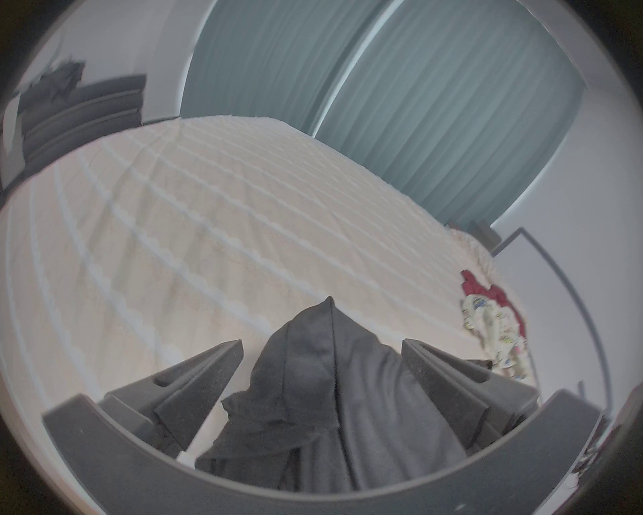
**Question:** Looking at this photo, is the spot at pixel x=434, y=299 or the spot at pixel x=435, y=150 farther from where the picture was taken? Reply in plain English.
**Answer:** It would be the spot at pixel x=435, y=150.

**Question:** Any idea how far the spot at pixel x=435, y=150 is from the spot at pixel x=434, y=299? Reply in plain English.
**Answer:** Straight line: 1.289 metres.

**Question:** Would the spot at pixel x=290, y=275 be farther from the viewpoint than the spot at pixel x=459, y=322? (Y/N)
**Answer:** N

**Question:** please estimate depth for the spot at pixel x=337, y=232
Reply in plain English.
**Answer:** I'd say 0.356 metres.

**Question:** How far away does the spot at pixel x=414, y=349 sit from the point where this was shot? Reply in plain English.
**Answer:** 0.078 metres.

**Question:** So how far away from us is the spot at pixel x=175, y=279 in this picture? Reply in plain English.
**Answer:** Estimated at 0.155 metres.

